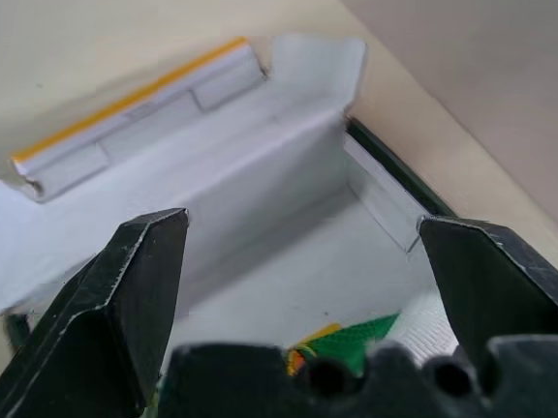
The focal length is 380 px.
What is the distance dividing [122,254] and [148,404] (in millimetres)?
26

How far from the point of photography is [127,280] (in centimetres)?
6.3

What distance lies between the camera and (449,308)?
86mm

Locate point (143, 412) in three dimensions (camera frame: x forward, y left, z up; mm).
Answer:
(65, 23, -35)

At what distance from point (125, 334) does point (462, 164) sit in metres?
0.211

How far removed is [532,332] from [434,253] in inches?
1.27

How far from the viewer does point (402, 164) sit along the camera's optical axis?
17.3 centimetres

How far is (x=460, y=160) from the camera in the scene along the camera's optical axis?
0.726 feet

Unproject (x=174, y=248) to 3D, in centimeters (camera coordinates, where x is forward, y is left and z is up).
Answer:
(8.8, 2.4, -0.9)

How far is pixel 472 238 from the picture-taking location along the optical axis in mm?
76

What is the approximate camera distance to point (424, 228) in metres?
0.098

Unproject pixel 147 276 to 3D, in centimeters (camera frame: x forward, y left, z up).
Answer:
(7.0, 2.4, -1.2)

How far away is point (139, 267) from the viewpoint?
67 millimetres

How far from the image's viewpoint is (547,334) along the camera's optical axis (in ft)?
0.197

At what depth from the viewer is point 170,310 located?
81mm

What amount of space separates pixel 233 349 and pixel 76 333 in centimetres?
2.3

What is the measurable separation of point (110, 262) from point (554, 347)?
0.225ft

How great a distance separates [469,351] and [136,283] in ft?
0.215
